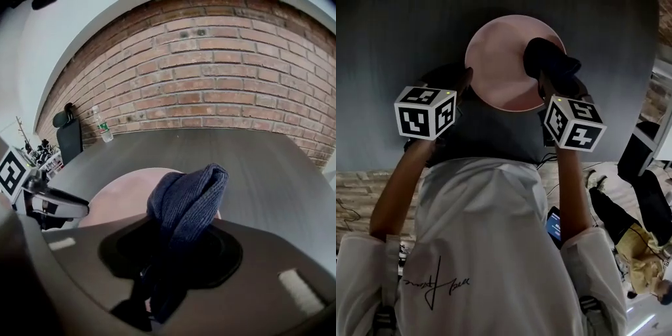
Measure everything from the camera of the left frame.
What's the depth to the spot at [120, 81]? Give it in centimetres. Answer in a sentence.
The range from the camera to the spot at [120, 81] is 40.3 centimetres.
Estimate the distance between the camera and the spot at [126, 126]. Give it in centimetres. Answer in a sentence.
Looking through the camera, the spot at [126, 126] is about 59.0 centimetres away.
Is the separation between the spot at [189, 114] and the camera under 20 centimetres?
No
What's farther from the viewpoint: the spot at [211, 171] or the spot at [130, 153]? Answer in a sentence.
Of the spot at [211, 171] and the spot at [130, 153], the one with the larger depth is the spot at [130, 153].
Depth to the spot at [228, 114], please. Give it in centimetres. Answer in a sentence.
The spot at [228, 114] appears at a camera distance of 38.0 centimetres.
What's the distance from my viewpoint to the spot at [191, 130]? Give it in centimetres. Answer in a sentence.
The spot at [191, 130] appears at a camera distance of 45.8 centimetres.
